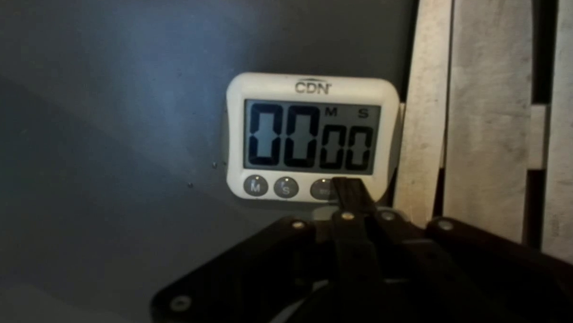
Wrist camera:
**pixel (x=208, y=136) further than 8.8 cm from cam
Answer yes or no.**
yes

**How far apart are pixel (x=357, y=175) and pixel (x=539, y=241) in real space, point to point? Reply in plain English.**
The Euclidean distance from pixel (x=357, y=175) to pixel (x=539, y=241) measures 11.4 cm.

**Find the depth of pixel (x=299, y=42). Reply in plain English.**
The estimated depth of pixel (x=299, y=42) from the camera is 17.7 cm.

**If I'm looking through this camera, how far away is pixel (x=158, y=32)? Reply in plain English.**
The camera's distance to pixel (x=158, y=32) comes out to 17.8 cm.

